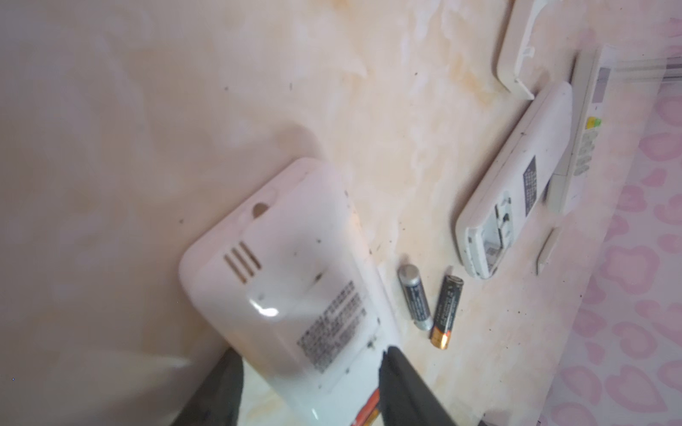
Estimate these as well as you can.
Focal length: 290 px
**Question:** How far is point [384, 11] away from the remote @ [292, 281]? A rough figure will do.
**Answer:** 93 mm

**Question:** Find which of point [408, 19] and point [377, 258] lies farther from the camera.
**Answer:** Point [377, 258]

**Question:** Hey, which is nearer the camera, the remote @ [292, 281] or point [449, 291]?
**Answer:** The remote @ [292, 281]

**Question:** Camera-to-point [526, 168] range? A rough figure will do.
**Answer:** 182 mm

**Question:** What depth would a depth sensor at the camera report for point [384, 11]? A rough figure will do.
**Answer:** 102 mm

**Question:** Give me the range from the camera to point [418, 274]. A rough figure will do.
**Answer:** 148 mm

